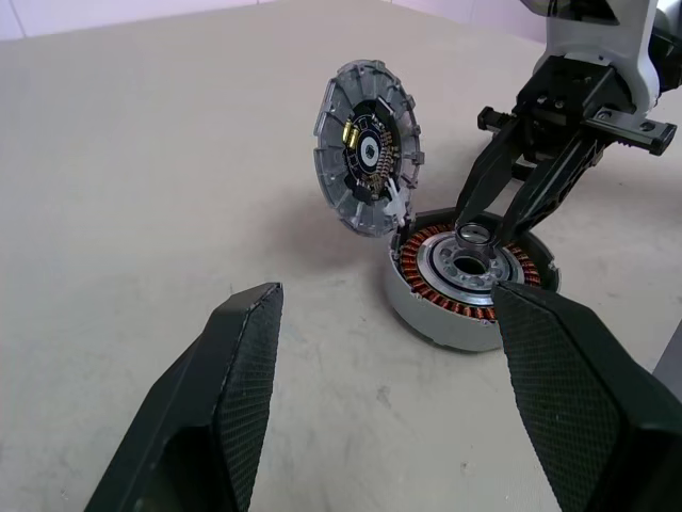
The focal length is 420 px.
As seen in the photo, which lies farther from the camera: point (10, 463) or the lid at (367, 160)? lid at (367, 160)
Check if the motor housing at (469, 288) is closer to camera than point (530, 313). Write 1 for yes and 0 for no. 0
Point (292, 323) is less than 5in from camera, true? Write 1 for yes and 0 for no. 0
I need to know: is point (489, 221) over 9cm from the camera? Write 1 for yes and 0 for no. 1
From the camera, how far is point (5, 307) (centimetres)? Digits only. 19.9
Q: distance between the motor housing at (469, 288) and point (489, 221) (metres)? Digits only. 0.047
